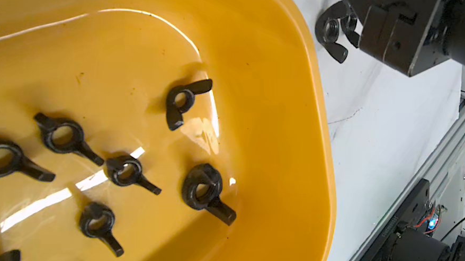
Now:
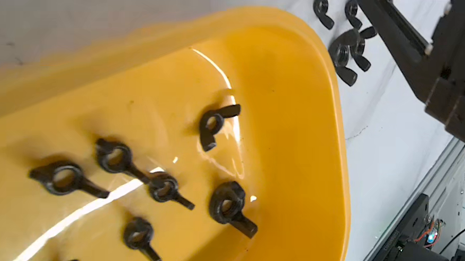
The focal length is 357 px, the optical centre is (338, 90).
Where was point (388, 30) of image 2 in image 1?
moved
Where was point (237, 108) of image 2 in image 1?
[208, 83]
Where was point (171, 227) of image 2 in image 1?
[136, 214]
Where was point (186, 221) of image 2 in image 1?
[154, 207]
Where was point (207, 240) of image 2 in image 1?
[181, 227]
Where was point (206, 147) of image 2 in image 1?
[173, 126]
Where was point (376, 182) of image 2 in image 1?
[373, 166]
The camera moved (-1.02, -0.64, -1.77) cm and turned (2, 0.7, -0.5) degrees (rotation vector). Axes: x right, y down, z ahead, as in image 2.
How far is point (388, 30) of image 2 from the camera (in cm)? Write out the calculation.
Same point in image 1: it moved, so can't triangulate
Depth by eye ~ 19.3 cm
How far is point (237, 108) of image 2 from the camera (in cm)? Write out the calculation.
Same point in image 1: (208, 83)
Lens distortion: small
Corrected for the turn = (208, 83) rotated by (-2, -0.7, 0.5) degrees = (203, 94)
Disparity in x = 203 - 237 = -34 px
Pixels from centre = 203 - 338 = -135 px
Depth = (focal length * move right - pixels from centre * move ahead) / disparity = (357 * (-1.02) - (-135) * (-1.77)) / (-34) = (-364.14 - 238.95) / (-34) = -603.09 / (-34) = 17.7 cm
